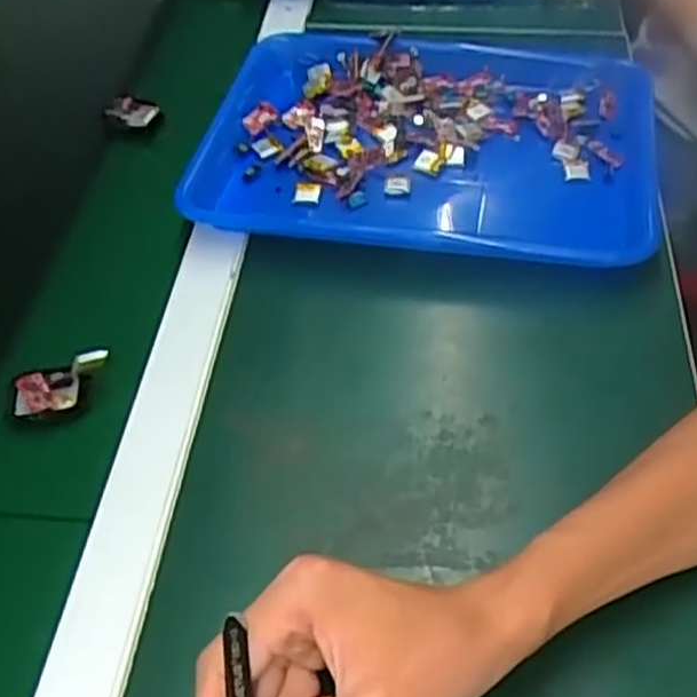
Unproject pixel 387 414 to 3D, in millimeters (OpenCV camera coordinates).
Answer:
(24, 40, 480)

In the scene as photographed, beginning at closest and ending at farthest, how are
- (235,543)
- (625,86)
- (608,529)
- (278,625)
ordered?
(278,625) < (608,529) < (235,543) < (625,86)

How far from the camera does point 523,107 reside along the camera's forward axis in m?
0.66

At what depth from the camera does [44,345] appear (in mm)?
808

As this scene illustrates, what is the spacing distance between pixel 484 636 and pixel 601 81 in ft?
1.67

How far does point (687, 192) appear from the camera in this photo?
85.6cm

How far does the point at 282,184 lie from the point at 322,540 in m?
0.30

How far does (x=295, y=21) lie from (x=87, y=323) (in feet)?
1.18

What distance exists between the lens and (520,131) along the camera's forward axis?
638mm

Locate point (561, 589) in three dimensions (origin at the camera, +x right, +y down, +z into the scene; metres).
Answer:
(0.090, 0.103, 0.327)

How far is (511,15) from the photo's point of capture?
2.603ft

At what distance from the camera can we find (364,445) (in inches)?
18.20

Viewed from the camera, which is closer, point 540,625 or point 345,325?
point 540,625

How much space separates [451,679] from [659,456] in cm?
15.7

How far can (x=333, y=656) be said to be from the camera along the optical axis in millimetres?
303

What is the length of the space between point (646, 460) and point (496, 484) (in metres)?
0.09

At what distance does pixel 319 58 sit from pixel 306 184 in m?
0.16

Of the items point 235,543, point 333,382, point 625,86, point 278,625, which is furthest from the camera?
point 625,86

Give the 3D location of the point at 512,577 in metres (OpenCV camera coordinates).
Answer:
(0.070, 0.098, 0.332)

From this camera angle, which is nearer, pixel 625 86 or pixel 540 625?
pixel 540 625

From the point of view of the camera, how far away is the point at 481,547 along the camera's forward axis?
1.348 ft

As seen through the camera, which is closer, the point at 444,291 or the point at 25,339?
the point at 444,291

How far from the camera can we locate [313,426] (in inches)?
18.60
